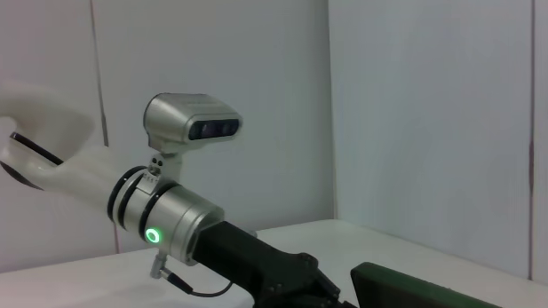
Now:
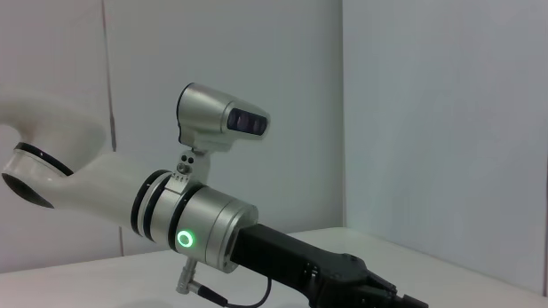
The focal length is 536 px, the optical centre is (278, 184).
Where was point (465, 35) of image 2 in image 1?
[448, 28]
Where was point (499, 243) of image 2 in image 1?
[484, 230]
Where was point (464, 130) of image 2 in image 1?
[448, 122]
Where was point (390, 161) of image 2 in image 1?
[378, 154]
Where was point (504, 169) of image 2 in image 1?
[487, 158]
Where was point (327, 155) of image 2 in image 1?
[316, 149]
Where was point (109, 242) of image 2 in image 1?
[106, 242]
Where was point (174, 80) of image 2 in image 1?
[164, 78]
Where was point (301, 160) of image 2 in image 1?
[291, 154]
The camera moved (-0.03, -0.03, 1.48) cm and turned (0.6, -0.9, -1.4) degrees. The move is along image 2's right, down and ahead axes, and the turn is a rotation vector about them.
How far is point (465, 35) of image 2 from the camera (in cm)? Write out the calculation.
In image 1: (448, 28)
Lens distortion: small
Corrected for the turn = (448, 28) rotated by (-0.6, 0.9, 1.4) degrees = (461, 38)
Shift in x = 461 - 465 = -4 px, too small to triangulate
Depth by eye ≈ 63.8 cm
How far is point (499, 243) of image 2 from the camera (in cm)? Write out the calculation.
In image 1: (484, 230)
Lens distortion: small
Corrected for the turn = (484, 230) rotated by (-0.6, 0.9, 1.4) degrees = (493, 241)
Shift in x = 493 - 499 = -6 px, too small to triangulate
Depth by eye ≈ 62.4 cm
